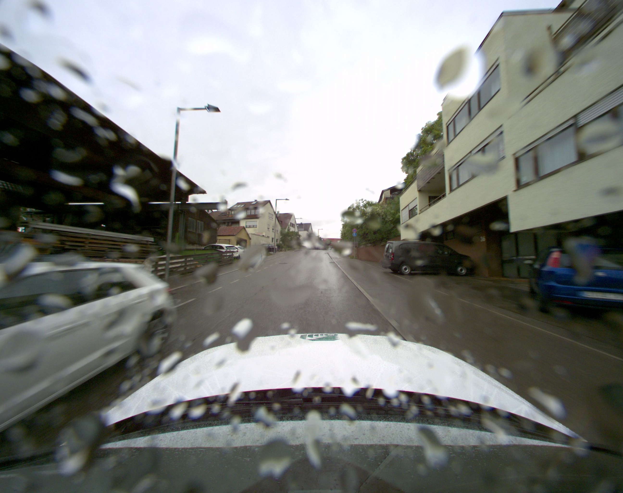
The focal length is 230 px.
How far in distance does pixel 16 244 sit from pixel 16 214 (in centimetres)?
1128

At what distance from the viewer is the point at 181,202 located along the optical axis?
19356mm

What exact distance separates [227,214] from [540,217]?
5125 cm

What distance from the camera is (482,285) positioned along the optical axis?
8415mm

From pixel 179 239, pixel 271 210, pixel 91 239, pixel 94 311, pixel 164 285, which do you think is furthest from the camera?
pixel 271 210

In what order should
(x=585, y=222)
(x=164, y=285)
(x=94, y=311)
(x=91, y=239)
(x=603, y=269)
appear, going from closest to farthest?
(x=94, y=311) → (x=164, y=285) → (x=603, y=269) → (x=585, y=222) → (x=91, y=239)

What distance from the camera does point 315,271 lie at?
13.6 meters

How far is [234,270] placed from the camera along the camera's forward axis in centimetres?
1437

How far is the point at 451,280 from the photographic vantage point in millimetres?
9889

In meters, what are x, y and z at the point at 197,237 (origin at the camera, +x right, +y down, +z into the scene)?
(-11.98, -0.74, 23.65)

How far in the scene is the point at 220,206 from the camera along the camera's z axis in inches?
747

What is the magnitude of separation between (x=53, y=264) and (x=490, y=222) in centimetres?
1540

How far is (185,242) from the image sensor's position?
2197cm

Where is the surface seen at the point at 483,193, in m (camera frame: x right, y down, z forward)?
(6.90, -2.09, 9.61)

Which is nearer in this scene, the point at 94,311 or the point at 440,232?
the point at 94,311

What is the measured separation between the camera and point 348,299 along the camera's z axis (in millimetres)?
6695

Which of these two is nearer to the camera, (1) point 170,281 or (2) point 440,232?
(1) point 170,281

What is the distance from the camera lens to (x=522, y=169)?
794 centimetres

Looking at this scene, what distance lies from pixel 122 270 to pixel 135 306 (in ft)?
1.59

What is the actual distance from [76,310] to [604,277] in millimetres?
8145

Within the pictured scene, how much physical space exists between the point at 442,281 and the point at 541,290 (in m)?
4.56

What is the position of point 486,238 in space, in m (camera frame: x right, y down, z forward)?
(8.85, -0.35, 12.06)

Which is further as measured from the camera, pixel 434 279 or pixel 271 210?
pixel 271 210
